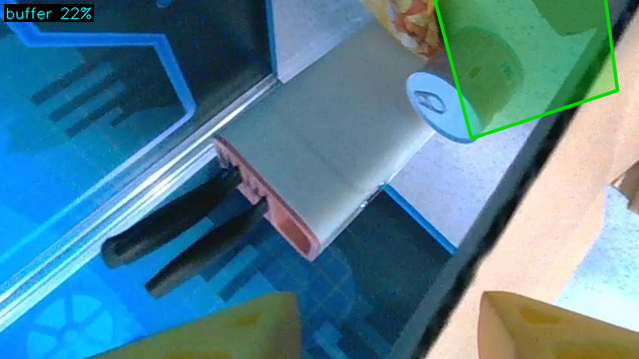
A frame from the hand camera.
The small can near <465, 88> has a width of 65 mm.
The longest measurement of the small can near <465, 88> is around 95 mm.
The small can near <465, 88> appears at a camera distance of 388 mm.
